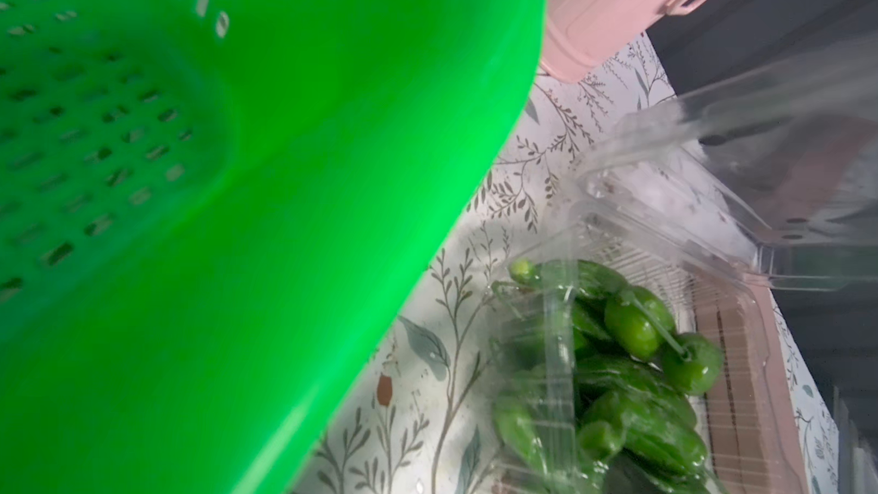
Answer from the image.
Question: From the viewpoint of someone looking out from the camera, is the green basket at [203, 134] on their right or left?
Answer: left

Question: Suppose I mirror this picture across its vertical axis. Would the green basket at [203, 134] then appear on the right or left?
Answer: right

